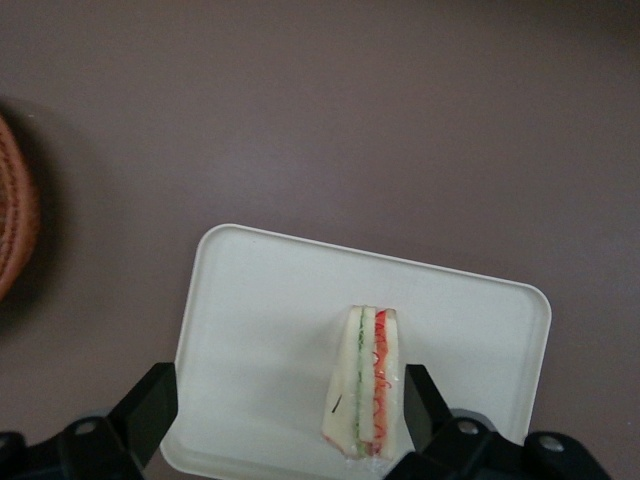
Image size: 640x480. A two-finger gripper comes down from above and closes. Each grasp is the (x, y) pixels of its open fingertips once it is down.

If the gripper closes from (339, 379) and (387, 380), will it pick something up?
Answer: No

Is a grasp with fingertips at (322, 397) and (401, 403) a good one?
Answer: Yes

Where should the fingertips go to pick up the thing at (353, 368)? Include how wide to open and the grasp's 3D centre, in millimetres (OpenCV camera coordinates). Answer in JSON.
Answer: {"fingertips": [[322, 371], [405, 380]], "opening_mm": 86, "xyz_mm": [43, 135, 400]}

